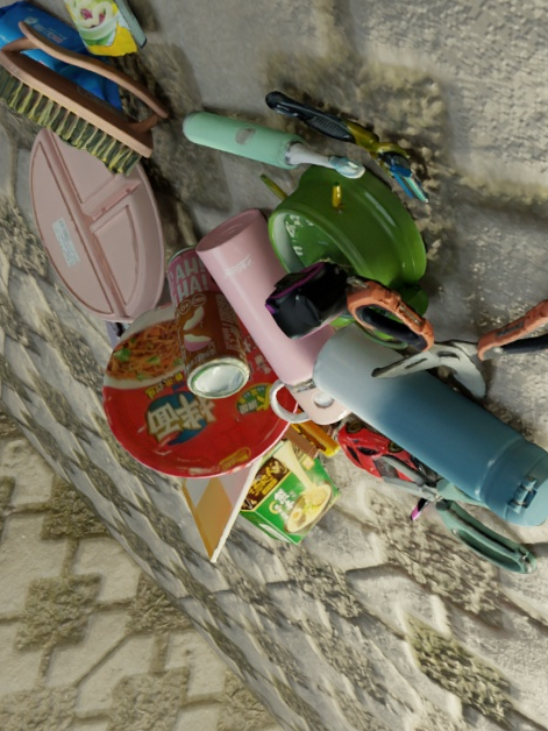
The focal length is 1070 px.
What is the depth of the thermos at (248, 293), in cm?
94.2
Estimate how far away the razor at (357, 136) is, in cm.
71.7
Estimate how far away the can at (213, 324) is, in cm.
99.5
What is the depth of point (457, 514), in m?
0.94
